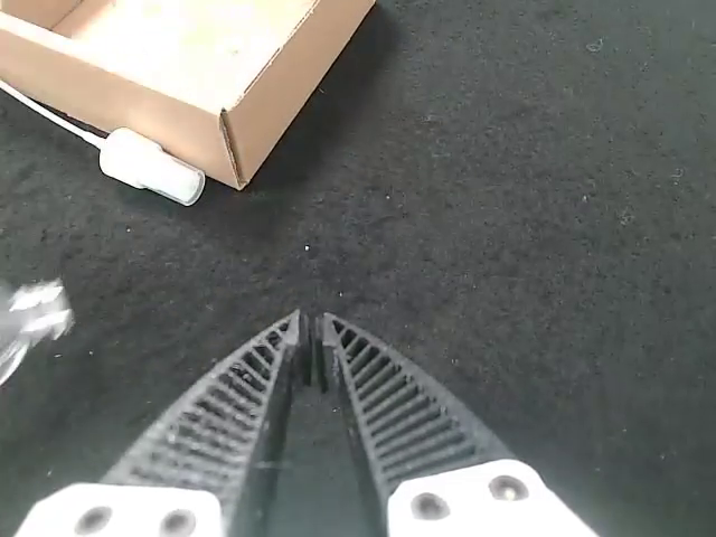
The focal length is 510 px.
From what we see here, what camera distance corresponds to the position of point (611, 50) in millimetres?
260

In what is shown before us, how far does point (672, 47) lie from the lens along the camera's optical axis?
262mm

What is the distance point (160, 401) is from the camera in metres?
0.182

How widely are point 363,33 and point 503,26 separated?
74mm

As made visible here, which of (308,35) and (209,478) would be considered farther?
(308,35)

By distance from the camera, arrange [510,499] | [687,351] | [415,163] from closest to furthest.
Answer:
1. [510,499]
2. [687,351]
3. [415,163]

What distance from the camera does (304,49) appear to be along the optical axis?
0.207 meters

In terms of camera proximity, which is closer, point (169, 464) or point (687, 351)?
point (169, 464)

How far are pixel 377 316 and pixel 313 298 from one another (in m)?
0.026

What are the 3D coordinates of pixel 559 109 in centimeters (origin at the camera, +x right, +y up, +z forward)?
(9.9, 7.3, 24.3)

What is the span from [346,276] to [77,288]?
10.6 cm

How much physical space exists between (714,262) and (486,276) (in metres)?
0.094

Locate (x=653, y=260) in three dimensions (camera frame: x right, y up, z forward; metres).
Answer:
(0.123, 0.001, 0.207)

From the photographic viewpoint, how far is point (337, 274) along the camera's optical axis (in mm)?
204

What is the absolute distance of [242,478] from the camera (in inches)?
3.26

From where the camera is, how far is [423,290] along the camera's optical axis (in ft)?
0.659

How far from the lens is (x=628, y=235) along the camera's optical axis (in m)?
0.212

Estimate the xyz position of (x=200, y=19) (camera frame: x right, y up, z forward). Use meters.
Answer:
(-0.075, 0.122, 0.256)

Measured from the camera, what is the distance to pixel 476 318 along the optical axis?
0.642ft

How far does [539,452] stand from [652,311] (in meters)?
0.073

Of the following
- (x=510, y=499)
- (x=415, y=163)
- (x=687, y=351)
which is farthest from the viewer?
(x=415, y=163)

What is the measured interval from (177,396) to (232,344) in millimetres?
26

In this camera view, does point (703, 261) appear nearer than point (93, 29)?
Yes
